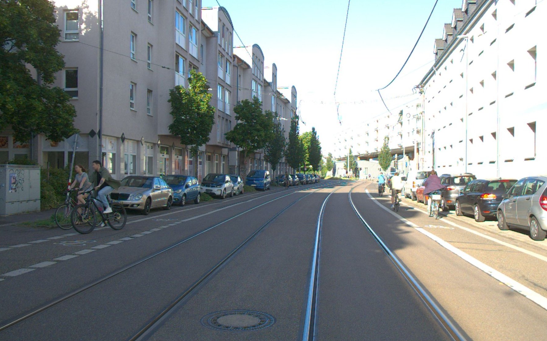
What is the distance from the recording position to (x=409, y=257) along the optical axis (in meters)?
9.28

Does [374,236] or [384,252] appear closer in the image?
[384,252]

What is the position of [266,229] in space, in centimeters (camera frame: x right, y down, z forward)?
(-19, 155, 1363)

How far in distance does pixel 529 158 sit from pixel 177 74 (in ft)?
70.2

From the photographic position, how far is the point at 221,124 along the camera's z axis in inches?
1746

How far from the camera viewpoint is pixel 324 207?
903 inches

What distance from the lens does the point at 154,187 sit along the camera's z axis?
20252 millimetres

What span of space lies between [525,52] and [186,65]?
21.2 metres

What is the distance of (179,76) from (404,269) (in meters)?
27.5

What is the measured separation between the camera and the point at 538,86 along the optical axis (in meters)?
21.0

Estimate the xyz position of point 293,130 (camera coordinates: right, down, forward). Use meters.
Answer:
(2.97, -5.69, 73.16)

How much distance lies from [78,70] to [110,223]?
13.1 meters

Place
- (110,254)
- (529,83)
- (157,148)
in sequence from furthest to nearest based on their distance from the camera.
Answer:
1. (157,148)
2. (529,83)
3. (110,254)

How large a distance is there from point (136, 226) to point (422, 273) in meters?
9.37

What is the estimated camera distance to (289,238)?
1168 cm

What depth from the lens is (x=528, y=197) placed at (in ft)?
41.8

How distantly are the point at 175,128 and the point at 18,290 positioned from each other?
2476 centimetres

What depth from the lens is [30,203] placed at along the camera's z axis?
17571 millimetres

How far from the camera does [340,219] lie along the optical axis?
1660cm

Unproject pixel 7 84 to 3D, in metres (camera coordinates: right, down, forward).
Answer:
(-8.72, -2.68, 16.20)

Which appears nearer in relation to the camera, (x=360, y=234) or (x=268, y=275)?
(x=268, y=275)

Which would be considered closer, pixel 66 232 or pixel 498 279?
pixel 498 279

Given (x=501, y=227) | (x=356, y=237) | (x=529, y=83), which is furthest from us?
(x=529, y=83)
